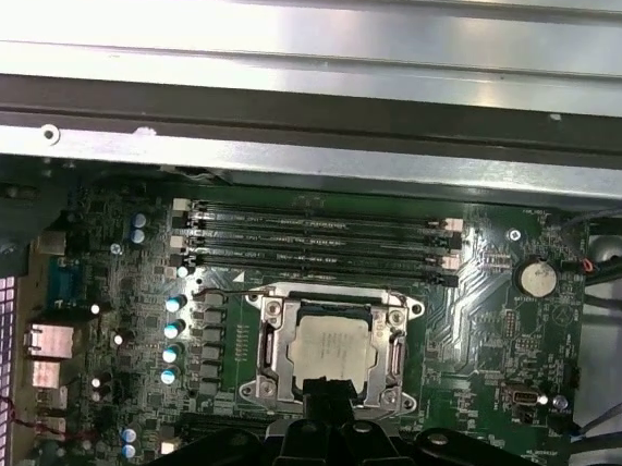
the spot at pixel (148, 283) distance from lens = 25.4 centimeters
the spot at pixel (519, 211) distance from lens = 25.3 centimeters
the spot at pixel (617, 136) distance from lens = 10.1 centimeters
the spot at pixel (484, 329) distance from lens = 25.5 centimeters
the spot at pixel (338, 179) distance from lens = 10.6 centimeters
the spot at pixel (212, 406) distance from lens = 25.5 centimeters
the spot at pixel (566, 233) camera distance = 25.3 centimeters
the spot at pixel (484, 329) to the spot at pixel (617, 136) dist = 17.5 centimeters
